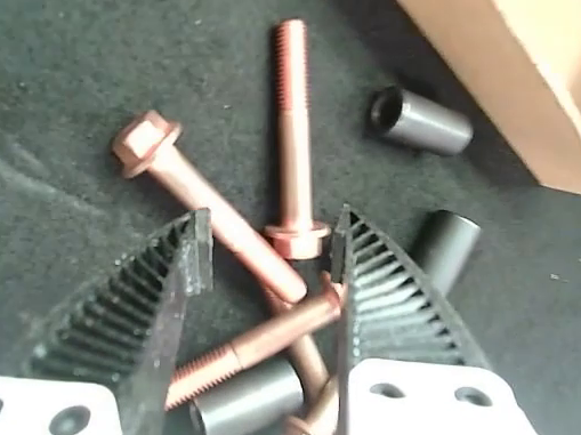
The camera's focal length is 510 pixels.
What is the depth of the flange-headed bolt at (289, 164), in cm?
18.0
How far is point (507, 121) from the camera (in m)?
0.219
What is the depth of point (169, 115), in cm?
16.7
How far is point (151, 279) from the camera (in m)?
0.107
